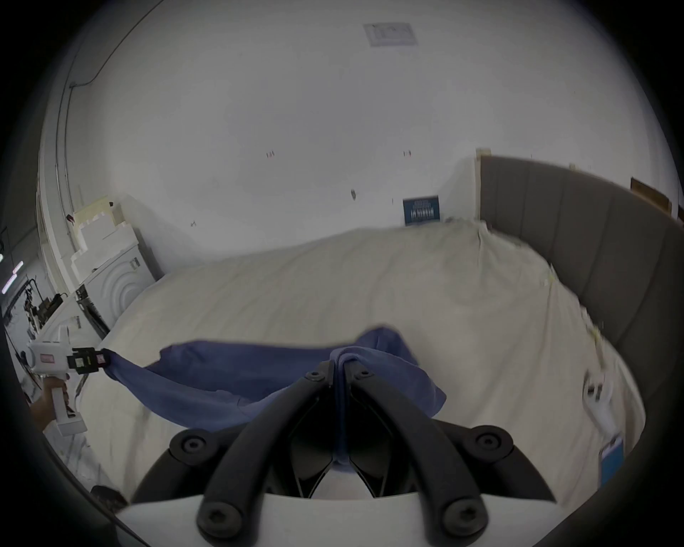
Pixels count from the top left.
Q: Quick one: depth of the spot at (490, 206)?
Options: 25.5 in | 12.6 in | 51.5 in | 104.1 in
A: 25.5 in
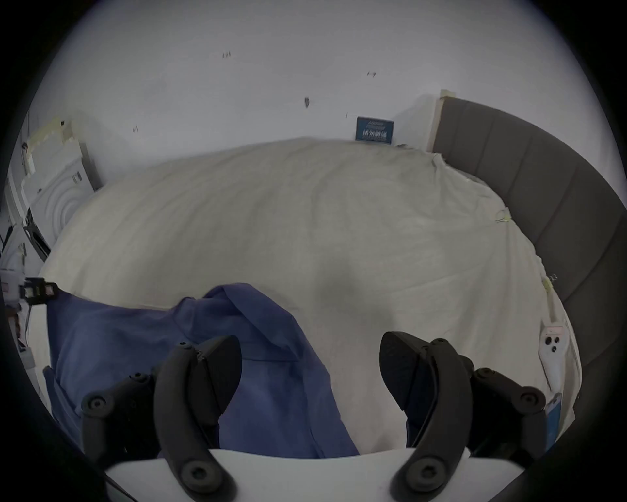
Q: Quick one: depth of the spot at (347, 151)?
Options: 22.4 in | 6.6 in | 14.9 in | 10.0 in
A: 22.4 in
